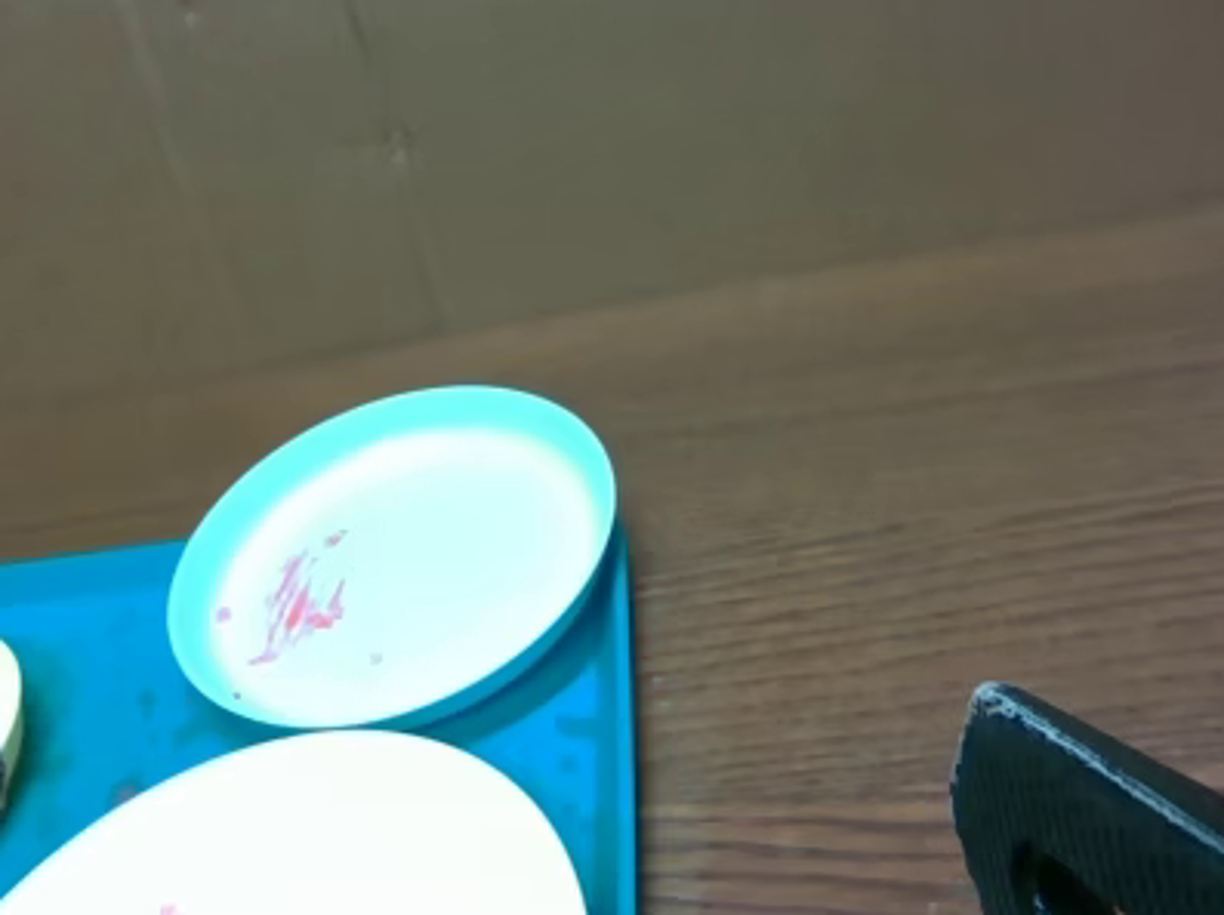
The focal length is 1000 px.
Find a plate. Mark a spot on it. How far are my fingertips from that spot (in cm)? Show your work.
Where the fingertips would meet: at (469, 736), depth ~ 9.5 cm
Plate: at (390, 562), depth ~ 41.3 cm
Forward = object depth - fingertip depth = 41.3 - 9.5 = 31.8 cm
Right of the fingertips ~ -3.4 cm
Down from the fingertips ~ 4.5 cm
Total distance = sqrt(forward**2 + right**2 + down**2) = sqrt(31.8**2 + (-3.4)**2 + 4.5**2) = 32.3 cm
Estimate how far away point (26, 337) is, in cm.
70.9
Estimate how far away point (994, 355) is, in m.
0.456
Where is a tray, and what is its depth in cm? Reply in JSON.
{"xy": [121, 725], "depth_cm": 38.1}
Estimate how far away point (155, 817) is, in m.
0.309
